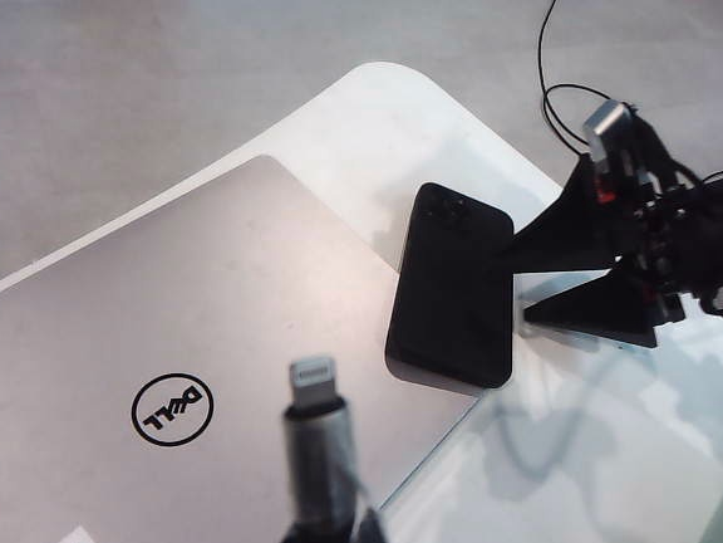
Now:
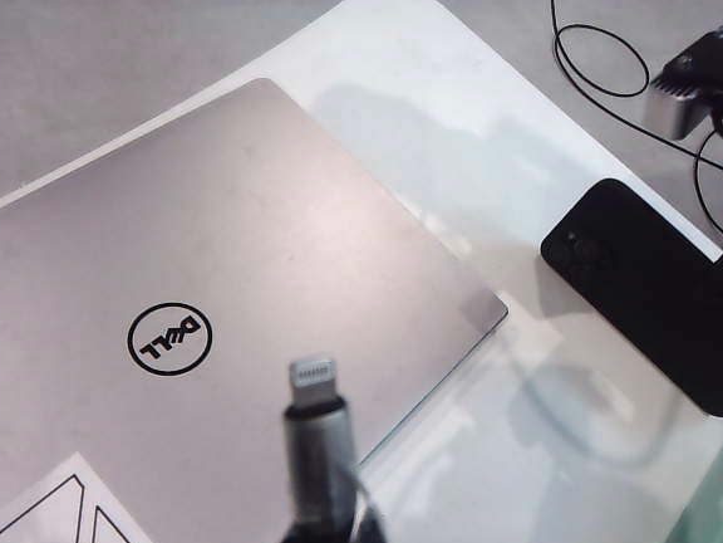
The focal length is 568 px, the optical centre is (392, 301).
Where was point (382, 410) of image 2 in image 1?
[380, 476]
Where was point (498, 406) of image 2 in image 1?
[496, 468]
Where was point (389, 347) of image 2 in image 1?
[387, 412]
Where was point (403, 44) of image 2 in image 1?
[396, 118]
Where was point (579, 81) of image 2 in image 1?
[567, 136]
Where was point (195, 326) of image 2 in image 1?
[197, 396]
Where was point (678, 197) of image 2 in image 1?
hidden
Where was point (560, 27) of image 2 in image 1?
[548, 86]
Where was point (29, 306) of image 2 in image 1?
[36, 380]
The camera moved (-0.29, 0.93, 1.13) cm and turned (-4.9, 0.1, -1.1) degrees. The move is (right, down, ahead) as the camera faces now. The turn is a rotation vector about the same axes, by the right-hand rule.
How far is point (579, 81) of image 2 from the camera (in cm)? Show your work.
In image 1: (567, 136)
Lens distortion: small
Without the rotation = (567, 136) rotated by (4.9, -0.1, 1.1) degrees = (575, 85)
Shift in x = 575 - 579 = -4 px, too small to triangulate
Estimated depth: about 154.6 cm
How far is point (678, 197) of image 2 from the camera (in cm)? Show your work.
In image 1: hidden, so can't triangulate
Estimated depth: about 143.1 cm
